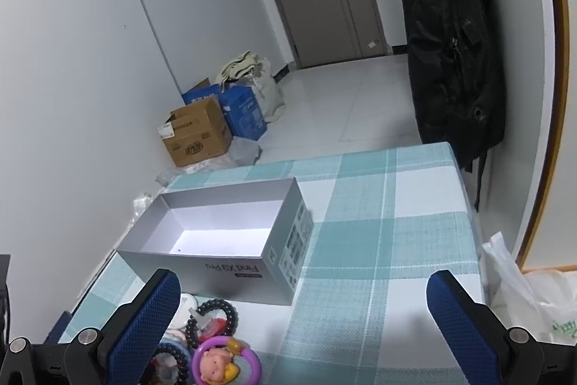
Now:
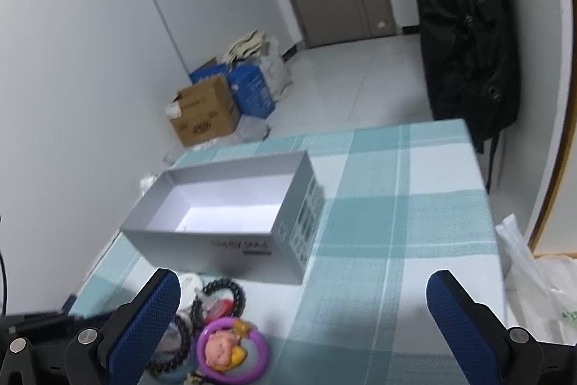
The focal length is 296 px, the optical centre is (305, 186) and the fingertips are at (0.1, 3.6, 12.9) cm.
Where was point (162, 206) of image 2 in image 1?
[156, 229]
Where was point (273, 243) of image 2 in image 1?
[264, 266]
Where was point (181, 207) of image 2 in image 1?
[175, 230]
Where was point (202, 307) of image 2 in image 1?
[197, 326]
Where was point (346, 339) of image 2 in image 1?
[333, 356]
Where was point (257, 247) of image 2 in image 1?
[249, 269]
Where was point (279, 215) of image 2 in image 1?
[269, 240]
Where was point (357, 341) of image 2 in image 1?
[344, 358]
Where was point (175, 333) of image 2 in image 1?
[169, 355]
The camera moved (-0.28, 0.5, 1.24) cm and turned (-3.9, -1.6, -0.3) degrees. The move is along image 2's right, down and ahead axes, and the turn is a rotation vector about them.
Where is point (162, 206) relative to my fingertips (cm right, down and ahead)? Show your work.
Same point in image 1: (156, 229)
Lens distortion: too large to triangulate
Depth ≈ 31.0 cm
Right of the camera ≈ -16.4 cm
Down from the camera ≈ 2.3 cm
From the fingertips = (right, down, depth) - fingertips = (-16.4, 2.3, 31.0) - (0.1, 3.6, 12.9) = (-16.5, -1.3, 18.1) cm
Between the fingers? no
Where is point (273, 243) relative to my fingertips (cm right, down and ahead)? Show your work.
Same point in image 1: (264, 266)
Lens distortion: small
Corrected for the turn = (264, 266) rotated by (3.9, 1.6, 0.3) degrees = (273, 244)
Parallax in y = 244 - 243 = 1 px, too small to triangulate
Depth ≈ 19.1 cm
Right of the camera = (x - centre x) * depth / focal length = (273 - 305) * 19.1 / 296 = -2.1 cm
Down from the camera = (y - centre y) * depth / focal length = (243 - 186) * 19.1 / 296 = 3.7 cm
From the fingertips = (right, down, depth) - fingertips = (-2.1, 3.7, 19.1) - (0.1, 3.6, 12.9) = (-2.2, 0.1, 6.2) cm
Between the fingers? no
